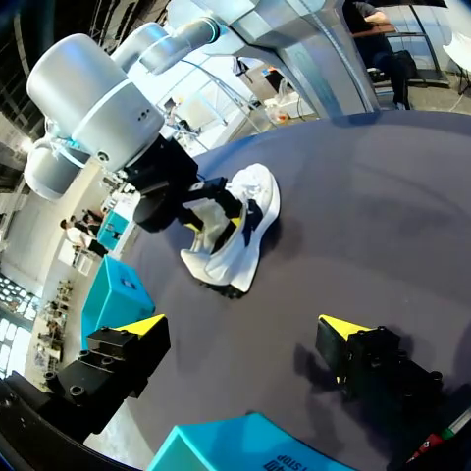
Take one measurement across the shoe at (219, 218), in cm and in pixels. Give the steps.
Physical size ≈ 13.9 cm
Edge pixels: (192, 208), (262, 235)
Size in pixels = √((262 - 192)² + (235 - 208)²) = 75 px
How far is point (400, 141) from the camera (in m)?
0.280
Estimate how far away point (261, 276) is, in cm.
35.5
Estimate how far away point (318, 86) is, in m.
0.596
